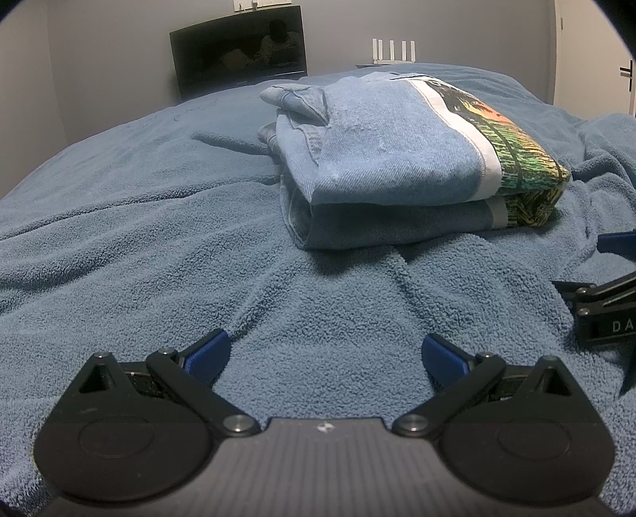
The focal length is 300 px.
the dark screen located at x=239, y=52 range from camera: 134 centimetres.
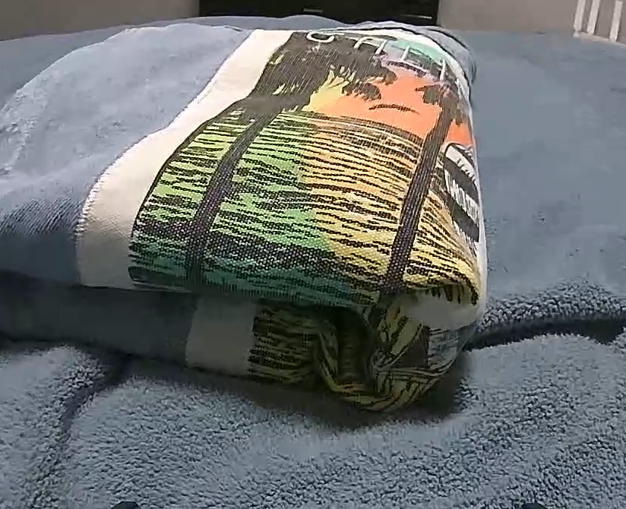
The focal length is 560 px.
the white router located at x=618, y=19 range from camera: 148 centimetres.
